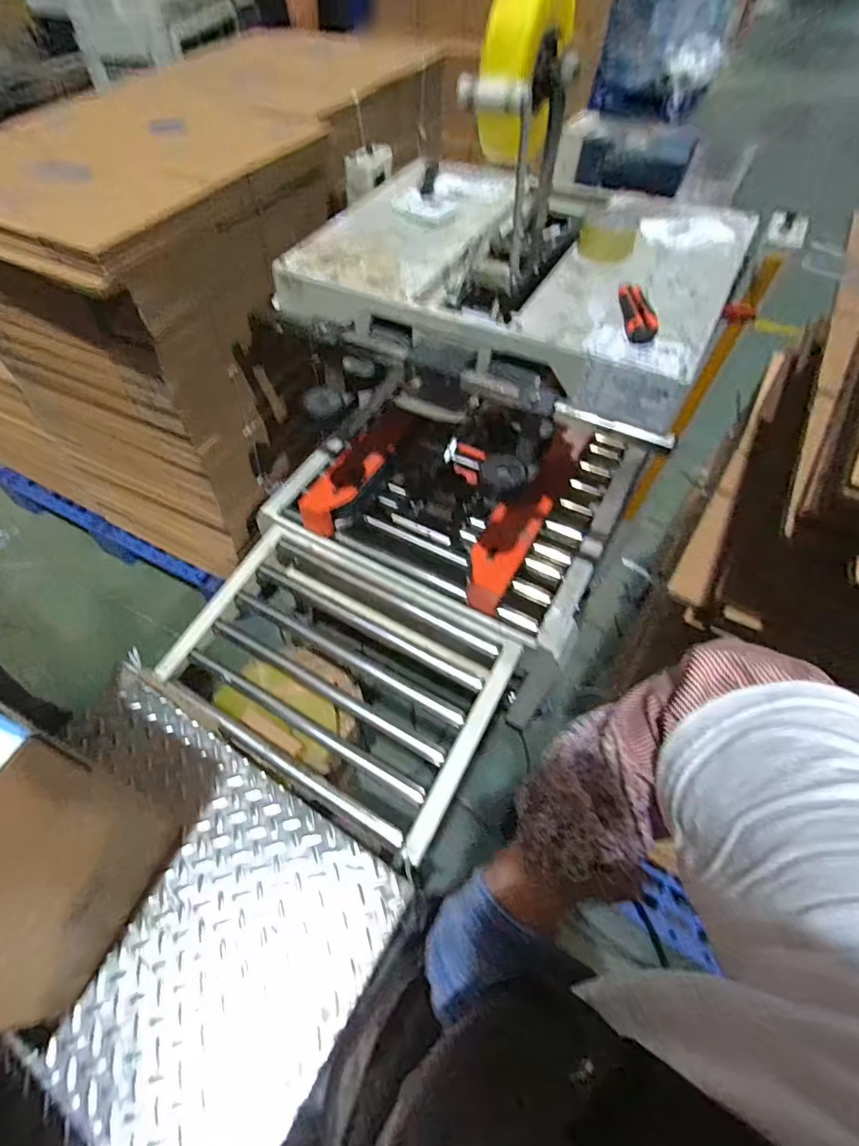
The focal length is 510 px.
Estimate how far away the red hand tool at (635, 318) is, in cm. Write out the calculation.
Edge pixels: (632, 284), (645, 344)
True size across the line of sight ~ 9.0 cm
Size in the image = sqrt((645 - 632)**2 + (344 - 284)**2) = 61 px
Depth = focal length * true size / size in the image = 510 * 9.0 / 61 = 75.2 cm
